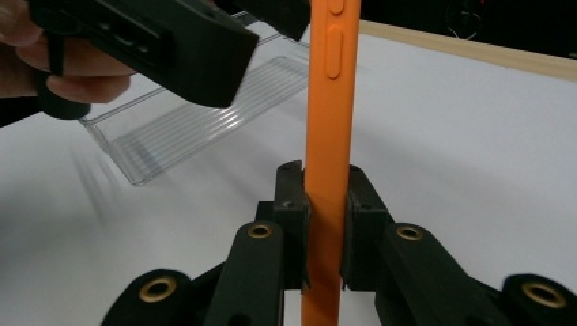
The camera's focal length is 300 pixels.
Checking: how far is the surface at (553, 61) from my camera right now? About 0.356 meters.
What's the distance from my viewpoint to the surface at (189, 86)? It's 0.075 meters away.
is the surface at (347, 117) behind the surface at (547, 275) depth-wise
True or false? False.
Is the surface at (125, 265) in front of the surface at (87, 175), as seen from the camera? True or false? True.
Give me the depth of the surface at (402, 90). Its depth is about 0.317 meters.
how far the surface at (125, 265) from the surface at (87, 175) approx 0.132 meters
